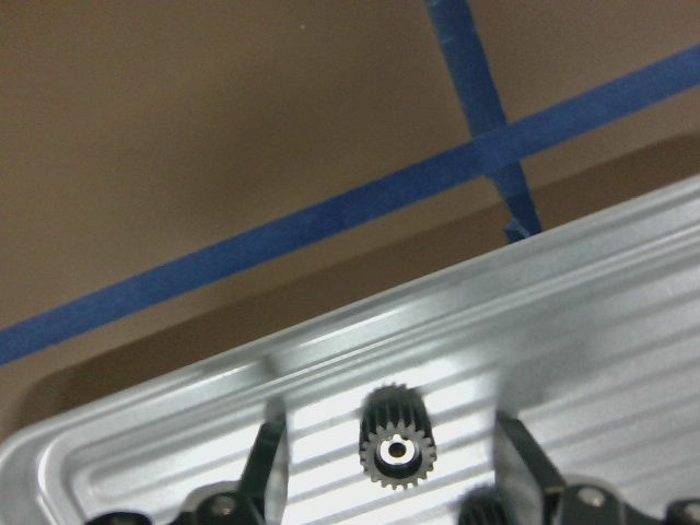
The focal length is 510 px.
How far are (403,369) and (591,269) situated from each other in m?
0.06

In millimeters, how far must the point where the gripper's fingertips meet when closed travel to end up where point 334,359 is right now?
39

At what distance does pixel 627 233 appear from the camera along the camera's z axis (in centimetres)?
13.6

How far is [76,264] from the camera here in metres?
0.14

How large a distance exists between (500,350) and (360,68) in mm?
86

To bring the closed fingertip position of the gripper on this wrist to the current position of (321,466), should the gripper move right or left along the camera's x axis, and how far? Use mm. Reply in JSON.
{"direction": "left", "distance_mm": 21}

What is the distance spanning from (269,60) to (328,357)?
0.270 ft

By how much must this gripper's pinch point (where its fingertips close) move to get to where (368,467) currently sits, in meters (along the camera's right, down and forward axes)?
(-0.008, -0.002, -0.019)

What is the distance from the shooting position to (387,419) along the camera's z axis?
5.50 inches

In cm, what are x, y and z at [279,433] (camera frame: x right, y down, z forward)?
(-2.2, 5.0, 14.4)

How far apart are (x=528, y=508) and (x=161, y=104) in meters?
0.14

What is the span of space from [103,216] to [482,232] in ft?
0.35

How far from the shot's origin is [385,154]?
136 mm

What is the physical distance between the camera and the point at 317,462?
0.494ft

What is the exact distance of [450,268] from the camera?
0.14 meters

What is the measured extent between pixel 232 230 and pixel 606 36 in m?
0.11

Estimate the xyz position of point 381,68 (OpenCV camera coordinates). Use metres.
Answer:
(0.006, -0.050, 0.132)

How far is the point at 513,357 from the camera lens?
0.14m

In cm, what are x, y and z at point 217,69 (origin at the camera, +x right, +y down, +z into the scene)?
(-3.7, -5.0, 13.3)

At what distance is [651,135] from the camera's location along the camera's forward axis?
13.4cm

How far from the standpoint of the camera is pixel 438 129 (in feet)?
0.44
